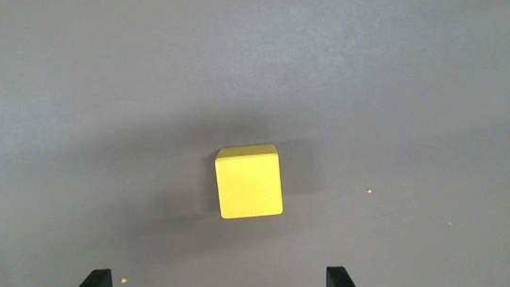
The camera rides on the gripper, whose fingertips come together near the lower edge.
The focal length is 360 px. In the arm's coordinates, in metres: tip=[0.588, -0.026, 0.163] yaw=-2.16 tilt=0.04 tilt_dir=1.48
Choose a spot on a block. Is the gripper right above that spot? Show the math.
Block: pixel (248, 182)
Going straight down, the gripper lands at: (234, 197)
Error right in the image ≈ 0.012 m
Error up in the image ≈ 0.013 m
Image right, in the arm's axes = (cos(yaw), sin(yaw)) = (cos(-2.16), sin(-2.16)) = (-0.556, -0.831)
Image up, in the arm's axes = (-sin(yaw), cos(yaw)) = (0.831, -0.556)
Move = error right * image right + error up * image up = 0.012 * (-0.556, -0.831) + 0.013 * (0.831, -0.556) = (0.004, -0.017) m
Goal = tip + move = (0.588, -0.026) + (0.004, -0.017) = (0.592, -0.043) m
Distance to move = sqrt(0.004^2 + (-0.017)^2) = 0.017 m
Lined up (within 0.02 m)? 0.017 < 0.02, so yes
